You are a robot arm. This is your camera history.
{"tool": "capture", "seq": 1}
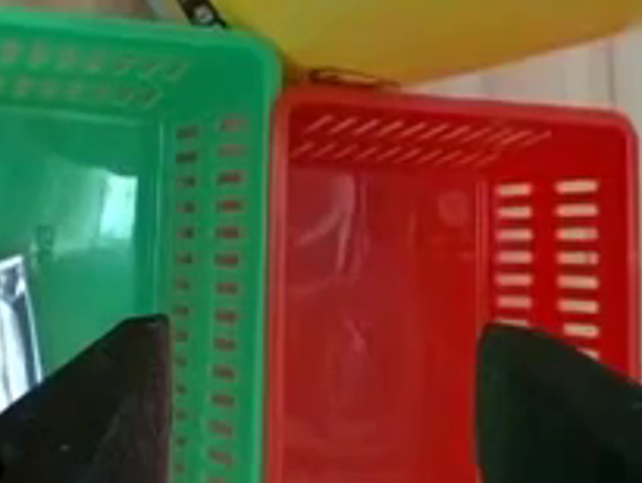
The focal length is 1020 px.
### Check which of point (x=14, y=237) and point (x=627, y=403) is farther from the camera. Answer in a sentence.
Between point (x=14, y=237) and point (x=627, y=403), the one lying at greater depth is point (x=14, y=237).

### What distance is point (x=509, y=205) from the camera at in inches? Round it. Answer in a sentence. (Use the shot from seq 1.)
Point (x=509, y=205) has a depth from the camera of 13 inches.

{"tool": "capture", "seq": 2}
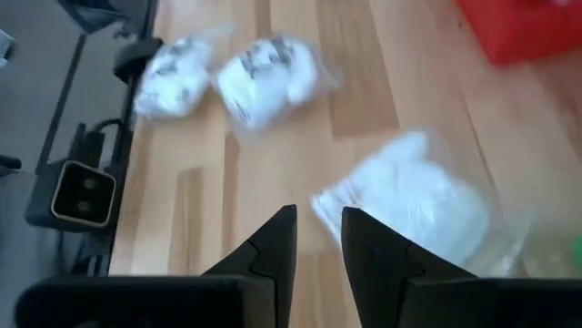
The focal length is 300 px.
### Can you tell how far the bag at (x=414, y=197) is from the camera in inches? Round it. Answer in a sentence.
The z-distance from the camera to the bag at (x=414, y=197) is 6 inches.

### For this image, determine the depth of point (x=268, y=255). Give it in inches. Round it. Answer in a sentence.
In camera coordinates, point (x=268, y=255) has a depth of 3 inches.

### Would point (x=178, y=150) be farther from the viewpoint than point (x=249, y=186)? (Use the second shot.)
Yep.

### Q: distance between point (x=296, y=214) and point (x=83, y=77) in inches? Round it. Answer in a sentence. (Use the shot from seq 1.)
Point (x=296, y=214) and point (x=83, y=77) are 3 inches apart.

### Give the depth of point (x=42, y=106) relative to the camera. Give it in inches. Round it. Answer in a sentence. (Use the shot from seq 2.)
The camera is separated from point (x=42, y=106) by 71 inches.

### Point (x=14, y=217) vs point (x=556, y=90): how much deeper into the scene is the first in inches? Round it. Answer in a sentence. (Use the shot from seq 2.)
From the viewpoint, point (x=14, y=217) is farther than point (x=556, y=90) by approximately 15 inches.

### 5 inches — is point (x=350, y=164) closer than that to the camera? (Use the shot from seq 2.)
Nope.

